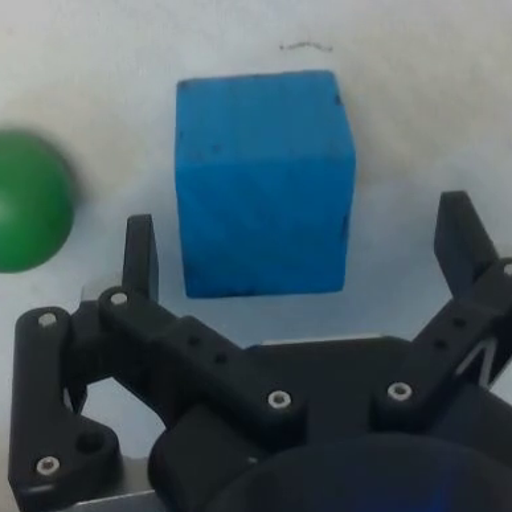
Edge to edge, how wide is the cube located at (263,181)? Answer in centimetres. Best guess: 4.8 centimetres.
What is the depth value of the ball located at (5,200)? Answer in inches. The ball located at (5,200) sits about 9.3 inches away.
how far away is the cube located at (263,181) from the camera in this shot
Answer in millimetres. It's roughly 220 millimetres from the lens.
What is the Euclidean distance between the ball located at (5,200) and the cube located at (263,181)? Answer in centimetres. Best guess: 7.6 centimetres.
